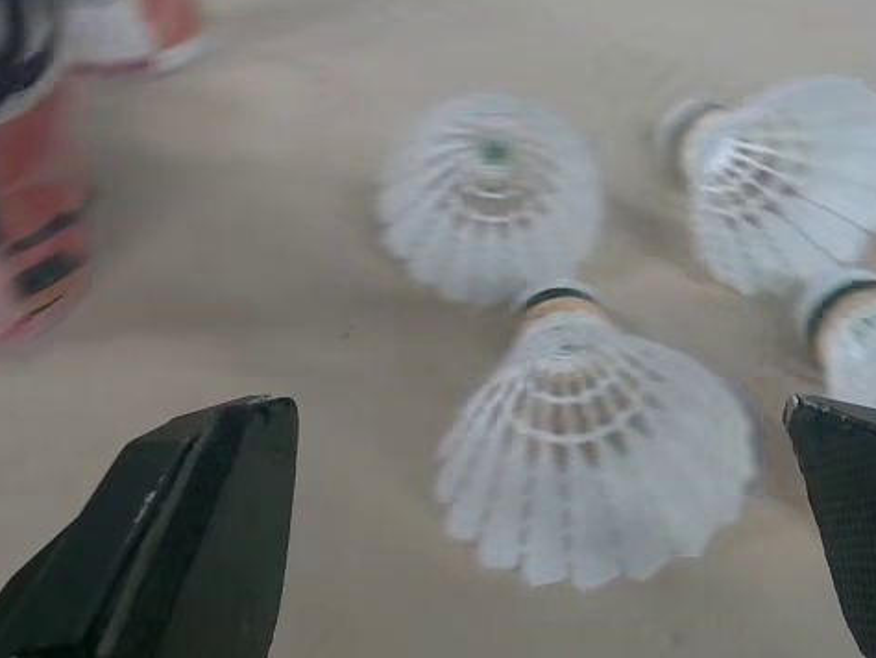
> how wide is the white shuttlecock near [490, 209], more than 1 inch? Answer yes or no.
Yes
> I want to know how far the white shuttlecock near [490, 209] is from the camera.
8.8 inches
